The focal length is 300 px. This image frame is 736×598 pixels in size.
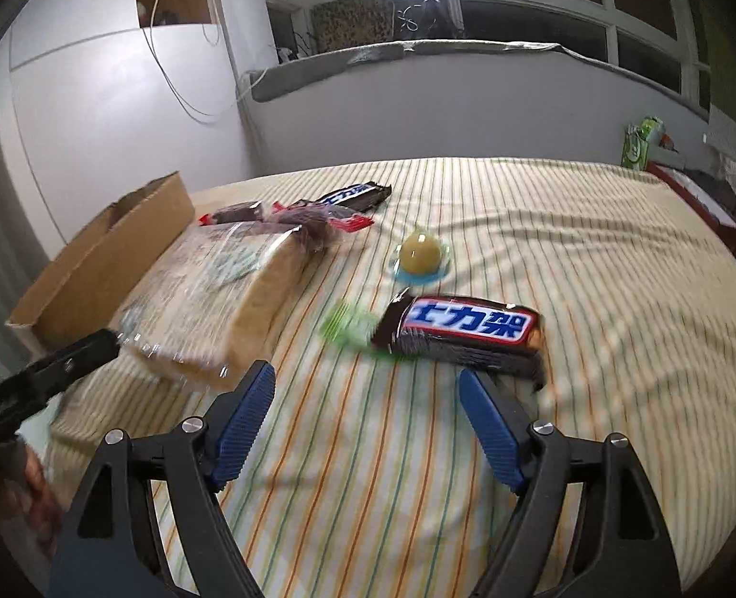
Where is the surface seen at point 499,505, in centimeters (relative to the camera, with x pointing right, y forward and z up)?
(4.5, 7.5, -7.1)

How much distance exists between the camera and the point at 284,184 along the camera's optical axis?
31.6cm

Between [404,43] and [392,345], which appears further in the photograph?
[404,43]

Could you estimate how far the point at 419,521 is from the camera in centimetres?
7.7

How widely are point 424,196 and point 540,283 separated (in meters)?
0.132

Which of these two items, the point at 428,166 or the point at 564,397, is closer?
the point at 564,397

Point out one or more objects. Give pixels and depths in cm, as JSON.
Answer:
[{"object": "jelly cup", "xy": [420, 259], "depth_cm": 16.4}, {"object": "chocolate bar", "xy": [463, 337], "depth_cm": 10.8}, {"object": "striped cloth", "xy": [578, 254], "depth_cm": 15.8}]

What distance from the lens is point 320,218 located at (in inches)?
7.14

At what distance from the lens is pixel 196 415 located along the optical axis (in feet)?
0.386

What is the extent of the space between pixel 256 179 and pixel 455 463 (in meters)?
0.384

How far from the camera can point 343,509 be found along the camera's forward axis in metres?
0.084

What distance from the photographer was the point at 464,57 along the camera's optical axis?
47.6cm

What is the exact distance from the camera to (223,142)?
584 mm

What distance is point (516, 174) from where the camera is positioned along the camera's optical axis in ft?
0.824

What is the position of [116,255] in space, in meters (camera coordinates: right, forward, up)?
(-0.223, 0.189, 0.036)

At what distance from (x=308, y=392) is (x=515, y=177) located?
0.264m

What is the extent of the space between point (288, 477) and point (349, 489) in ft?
0.078

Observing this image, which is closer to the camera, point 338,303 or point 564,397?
point 564,397
